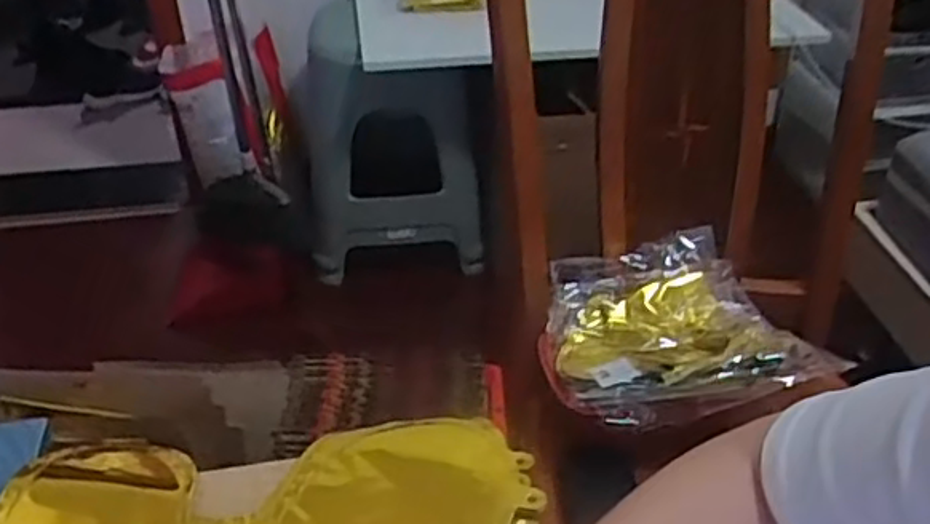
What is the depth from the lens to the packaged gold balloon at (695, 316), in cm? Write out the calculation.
Opposite edges: (568, 408), (821, 350)
True size across the line of sight: about 28.2 cm
Size in pixels = sqrt((821 - 568)^2 + (408 - 350)^2) = 260 px
Focal length: about 900 px
Depth = focal length * true size / size in pixels = 900 * 28.2 / 260 = 97.6 cm
